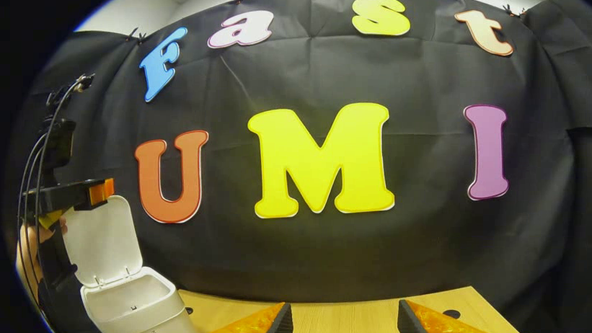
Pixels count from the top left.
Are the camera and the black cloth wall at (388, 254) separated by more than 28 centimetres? Yes
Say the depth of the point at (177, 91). 67.1 centimetres or so.
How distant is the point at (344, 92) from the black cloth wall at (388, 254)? I get 54.7 centimetres.
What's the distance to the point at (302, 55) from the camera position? It's about 66.2 centimetres away.
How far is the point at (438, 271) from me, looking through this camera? Around 53.3 centimetres.
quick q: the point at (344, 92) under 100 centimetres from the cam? Yes
